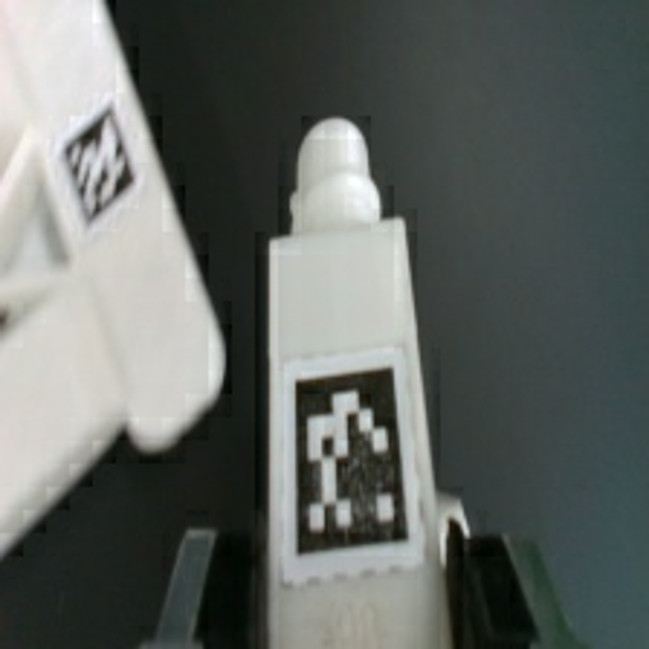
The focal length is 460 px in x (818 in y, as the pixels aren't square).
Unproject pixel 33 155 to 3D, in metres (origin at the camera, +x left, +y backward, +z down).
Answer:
(0.100, -0.155, -0.031)

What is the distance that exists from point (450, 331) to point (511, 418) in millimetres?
29

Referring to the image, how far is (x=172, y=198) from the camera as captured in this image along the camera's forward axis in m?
0.177

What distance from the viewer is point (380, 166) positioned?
18.2 centimetres

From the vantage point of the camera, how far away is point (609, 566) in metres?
0.171

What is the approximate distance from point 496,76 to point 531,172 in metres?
0.026

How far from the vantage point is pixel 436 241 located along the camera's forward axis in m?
0.181

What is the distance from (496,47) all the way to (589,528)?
0.113 meters

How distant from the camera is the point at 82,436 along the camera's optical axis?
5.77 inches

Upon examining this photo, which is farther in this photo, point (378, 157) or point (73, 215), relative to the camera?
point (378, 157)

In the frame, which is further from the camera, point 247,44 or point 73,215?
point 247,44

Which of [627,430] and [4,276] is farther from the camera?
[627,430]

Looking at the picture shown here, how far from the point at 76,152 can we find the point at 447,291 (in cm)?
13.6

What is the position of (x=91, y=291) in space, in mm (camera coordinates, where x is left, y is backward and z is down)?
(78, -151, -5)

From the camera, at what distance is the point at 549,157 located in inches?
7.34

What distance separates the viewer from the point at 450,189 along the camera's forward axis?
0.601 ft

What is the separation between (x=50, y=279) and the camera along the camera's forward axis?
150mm

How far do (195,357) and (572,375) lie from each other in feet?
0.462

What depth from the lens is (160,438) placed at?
0.150 metres

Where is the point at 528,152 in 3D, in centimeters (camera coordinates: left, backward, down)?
(-8.1, -18.6, -3.8)

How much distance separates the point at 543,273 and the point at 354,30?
0.306ft
